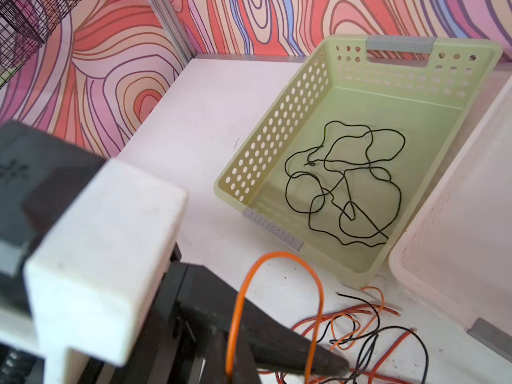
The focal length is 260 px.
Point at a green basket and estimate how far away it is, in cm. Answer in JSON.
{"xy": [418, 101], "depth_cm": 37.4}
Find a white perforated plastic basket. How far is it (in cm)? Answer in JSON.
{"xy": [505, 250], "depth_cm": 25.9}
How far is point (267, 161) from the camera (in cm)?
41.0
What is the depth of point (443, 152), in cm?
25.0
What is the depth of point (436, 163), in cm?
24.8
